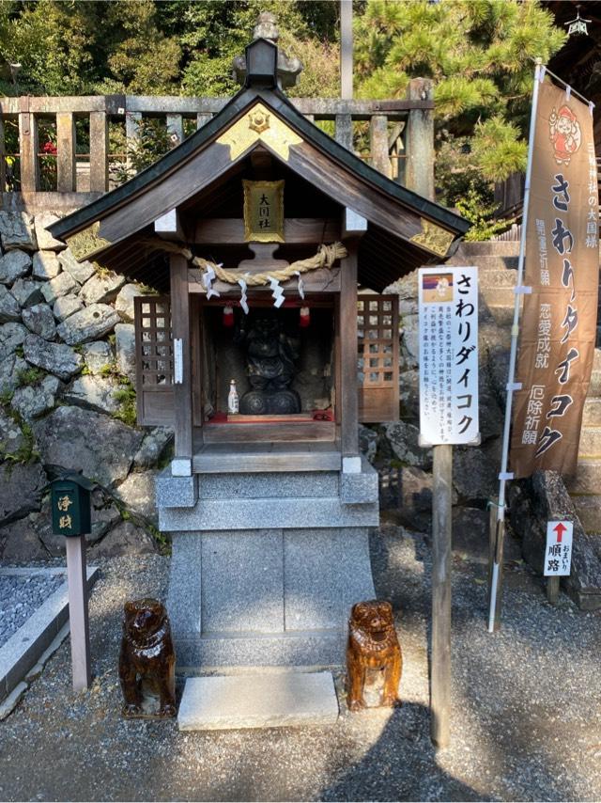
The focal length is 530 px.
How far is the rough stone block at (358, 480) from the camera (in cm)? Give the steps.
Edge pixels: (358, 456), (358, 505)
Actual size: about 34.6 cm
Apparent size = 505 - 456 = 49 px
Depth = focal length * actual size / apparent size = 530 * 34.6 / 49 = 374.2 cm
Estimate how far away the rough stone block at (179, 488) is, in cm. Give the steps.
Edge pixels: (155, 489), (198, 489)
Actual size: about 30.5 cm
Apparent size = 198 - 155 = 43 px
Depth = focal length * actual size / apparent size = 530 * 30.5 / 43 = 375.9 cm
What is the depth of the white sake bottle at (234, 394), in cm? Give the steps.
Edge pixels: (233, 379), (233, 415)
Actual size: about 33.0 cm
Apparent size = 415 - 379 = 36 px
Depth = focal length * actual size / apparent size = 530 * 33.0 / 36 = 485.8 cm
